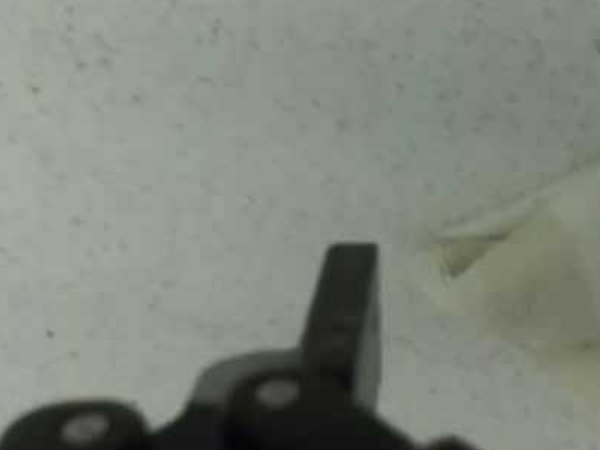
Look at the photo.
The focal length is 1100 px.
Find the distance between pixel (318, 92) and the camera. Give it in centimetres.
About 31.9 centimetres
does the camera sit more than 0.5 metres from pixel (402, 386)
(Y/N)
N
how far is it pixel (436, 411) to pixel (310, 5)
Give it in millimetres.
About 148 millimetres
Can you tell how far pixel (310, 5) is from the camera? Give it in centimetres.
About 30.7 centimetres
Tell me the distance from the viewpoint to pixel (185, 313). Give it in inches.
About 14.1 inches
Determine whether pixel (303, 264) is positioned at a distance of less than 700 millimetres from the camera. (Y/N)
Y
